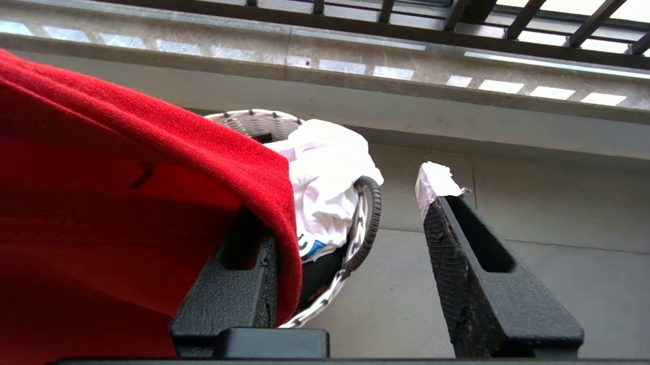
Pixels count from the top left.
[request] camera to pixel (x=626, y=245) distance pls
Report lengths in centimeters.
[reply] 84.6
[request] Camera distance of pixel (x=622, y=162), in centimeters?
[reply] 90.2
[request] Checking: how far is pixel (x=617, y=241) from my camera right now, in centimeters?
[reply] 84.9
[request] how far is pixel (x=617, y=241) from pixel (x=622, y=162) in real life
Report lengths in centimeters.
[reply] 22.3
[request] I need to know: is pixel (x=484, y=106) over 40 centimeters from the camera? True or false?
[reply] True.
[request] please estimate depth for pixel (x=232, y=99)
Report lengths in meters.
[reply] 0.779
